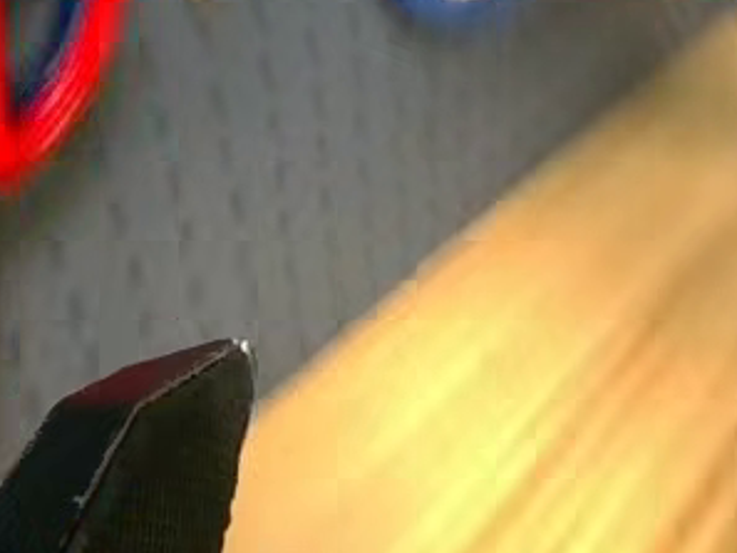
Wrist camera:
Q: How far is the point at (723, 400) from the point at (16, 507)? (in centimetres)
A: 39.7
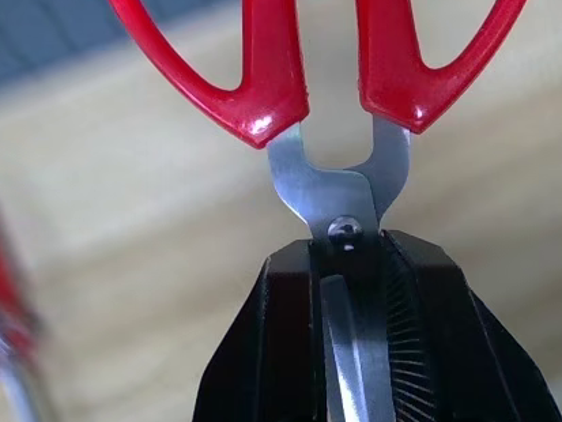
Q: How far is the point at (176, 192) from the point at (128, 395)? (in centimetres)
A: 9.2
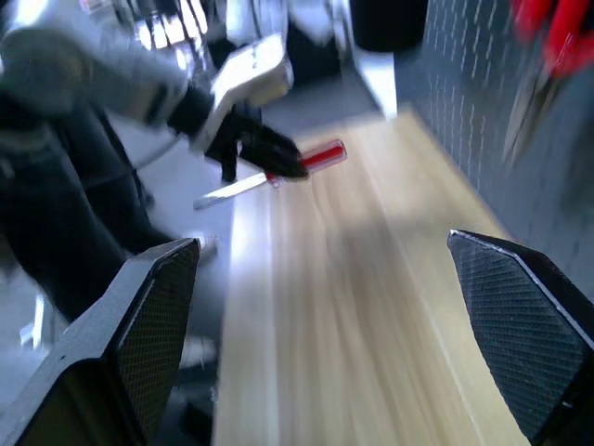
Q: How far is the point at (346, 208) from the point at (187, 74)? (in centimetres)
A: 24.0
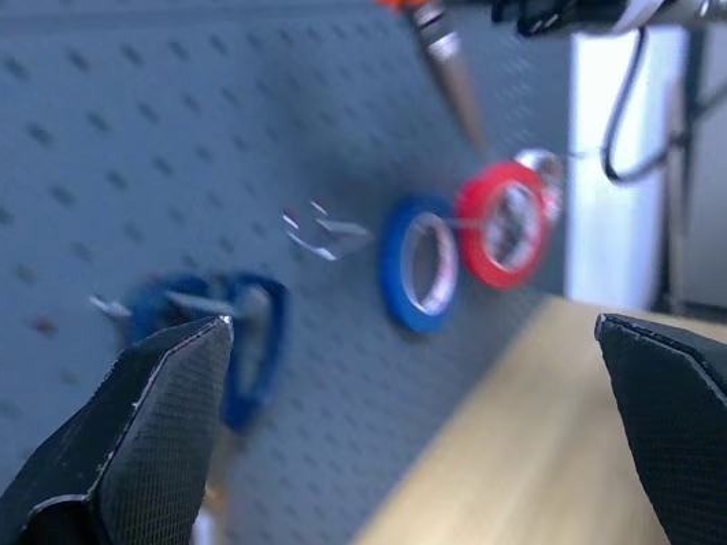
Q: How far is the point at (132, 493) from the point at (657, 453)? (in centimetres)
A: 7.6
